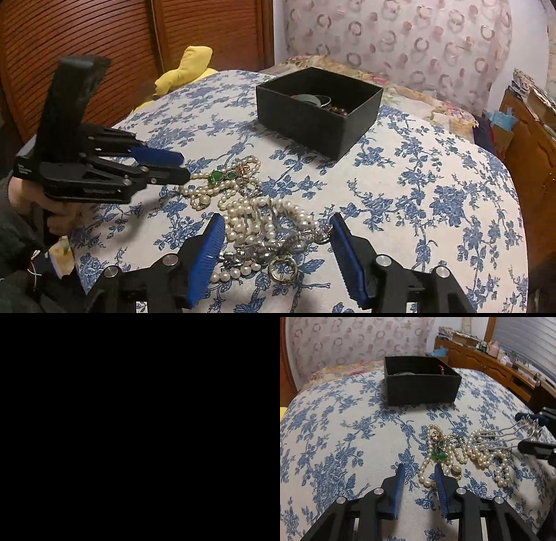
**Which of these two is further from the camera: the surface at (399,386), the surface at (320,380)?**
The surface at (320,380)

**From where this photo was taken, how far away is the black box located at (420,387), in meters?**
About 0.198m

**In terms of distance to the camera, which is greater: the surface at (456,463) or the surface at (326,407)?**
The surface at (326,407)

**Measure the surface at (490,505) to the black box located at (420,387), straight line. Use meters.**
About 0.184m

